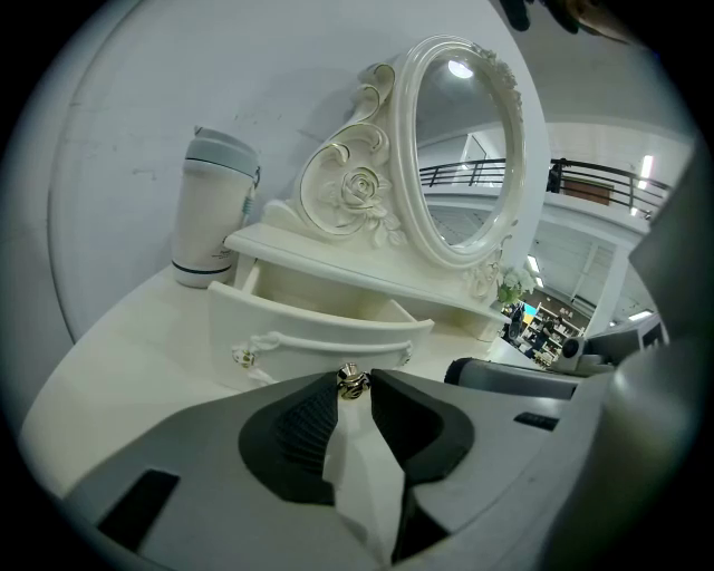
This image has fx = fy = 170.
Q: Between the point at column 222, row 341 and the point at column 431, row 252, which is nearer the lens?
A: point at column 222, row 341
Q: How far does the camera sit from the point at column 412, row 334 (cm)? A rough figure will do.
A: 13
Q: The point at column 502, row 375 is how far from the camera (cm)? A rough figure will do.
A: 7
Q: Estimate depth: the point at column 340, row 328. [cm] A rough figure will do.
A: 10
